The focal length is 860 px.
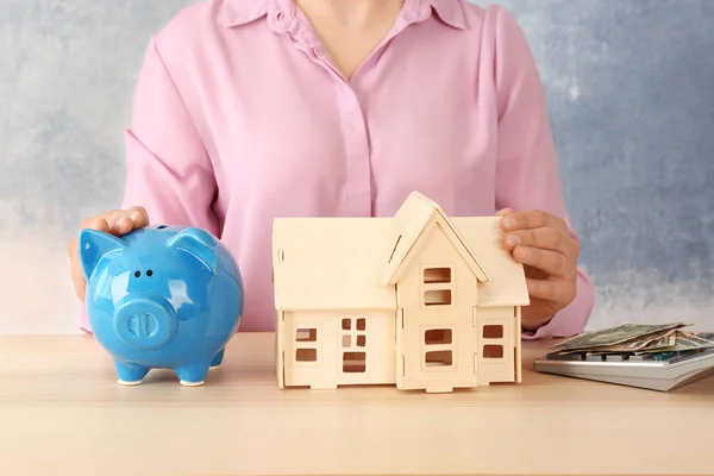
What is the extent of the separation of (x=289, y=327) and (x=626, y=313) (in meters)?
1.55

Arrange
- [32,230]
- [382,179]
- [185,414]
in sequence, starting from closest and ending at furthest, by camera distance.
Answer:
[185,414]
[382,179]
[32,230]

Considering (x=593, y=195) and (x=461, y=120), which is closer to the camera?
(x=461, y=120)

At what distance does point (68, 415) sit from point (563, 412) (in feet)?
1.28

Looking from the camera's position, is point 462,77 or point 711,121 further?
point 711,121

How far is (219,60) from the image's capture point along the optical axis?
1315 mm

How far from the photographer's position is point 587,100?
2.14m

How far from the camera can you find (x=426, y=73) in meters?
1.34

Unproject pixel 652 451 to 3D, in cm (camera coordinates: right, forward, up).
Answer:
(20, 59, -15)

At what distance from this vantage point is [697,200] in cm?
214

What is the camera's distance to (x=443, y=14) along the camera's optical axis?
4.46ft

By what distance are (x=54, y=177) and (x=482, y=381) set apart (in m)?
1.62

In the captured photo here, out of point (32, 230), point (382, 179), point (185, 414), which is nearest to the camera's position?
point (185, 414)

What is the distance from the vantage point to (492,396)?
744 mm

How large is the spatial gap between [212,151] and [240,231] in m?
0.13

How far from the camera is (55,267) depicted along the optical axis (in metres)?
2.13

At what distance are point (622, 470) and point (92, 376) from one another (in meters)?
0.51

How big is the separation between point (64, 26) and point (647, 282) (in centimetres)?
158

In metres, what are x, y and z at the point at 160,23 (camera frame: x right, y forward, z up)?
(-0.49, 2.15, 0.54)

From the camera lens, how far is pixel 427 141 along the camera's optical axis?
1.30 m

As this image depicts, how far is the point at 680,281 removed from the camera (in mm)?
2133

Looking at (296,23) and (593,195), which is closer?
(296,23)

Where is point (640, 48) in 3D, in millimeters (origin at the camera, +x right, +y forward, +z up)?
(703, 2135, 470)
